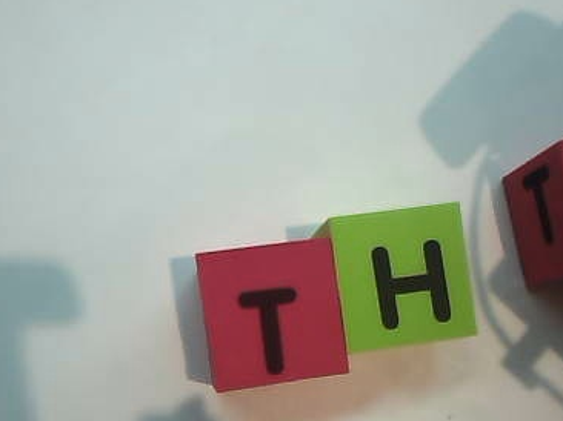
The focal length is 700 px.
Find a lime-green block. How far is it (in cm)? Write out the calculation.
Position in the image: (413, 246)
Edge pixels: (388, 211), (405, 342)
Span in pixels = √((405 - 388)² + (342 - 211)²) = 132 px
Physical span ≈ 4.9 cm
Depth = focal length × physical span / span in pixels = 700 × 4.9 / 132 = 26.0 cm
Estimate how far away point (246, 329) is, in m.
0.246
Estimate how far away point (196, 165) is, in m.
0.302
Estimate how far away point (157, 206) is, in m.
0.299
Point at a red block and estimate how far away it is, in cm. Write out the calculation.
Position in the image: (273, 321)
Edge pixels: (262, 246), (281, 381)
Span in pixels = √((281 - 262)² + (381 - 246)²) = 136 px
Physical span ≈ 4.9 cm
Depth = focal length × physical span / span in pixels = 700 × 4.9 / 136 = 25.2 cm
